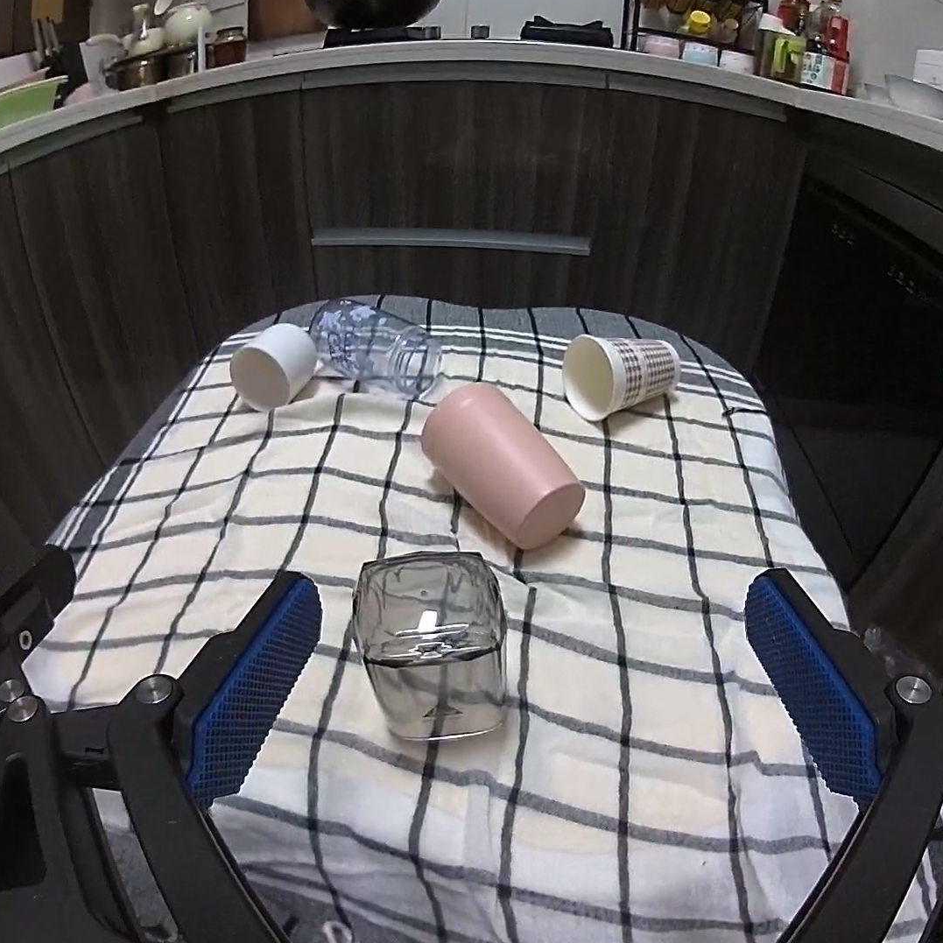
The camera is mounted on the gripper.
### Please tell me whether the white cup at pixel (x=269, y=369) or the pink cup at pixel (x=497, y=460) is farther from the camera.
the white cup

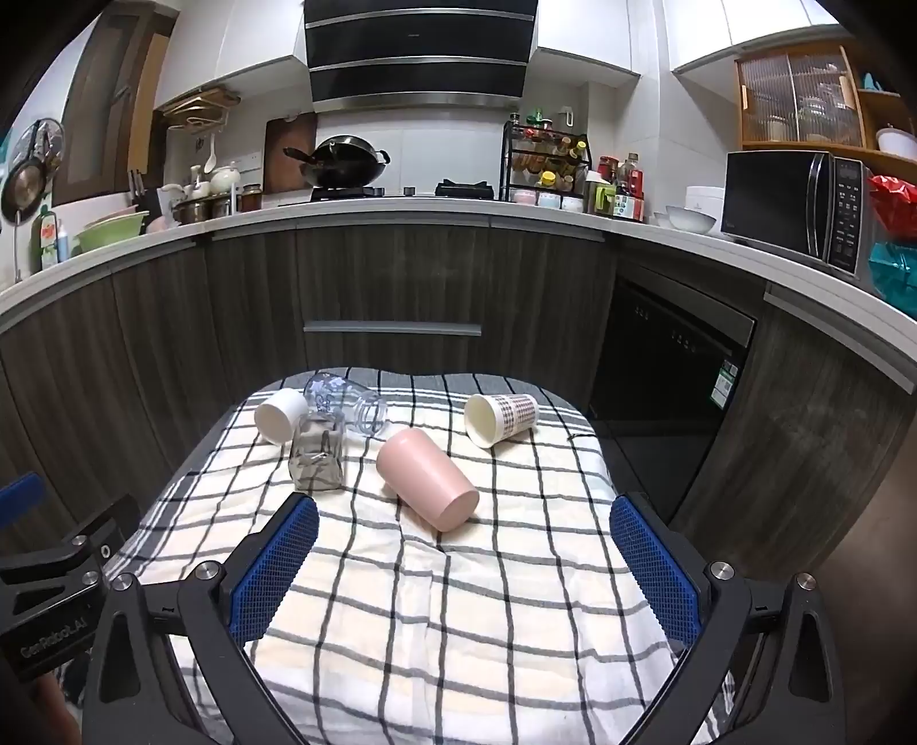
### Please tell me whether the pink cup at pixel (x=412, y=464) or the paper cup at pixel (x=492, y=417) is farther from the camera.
the paper cup

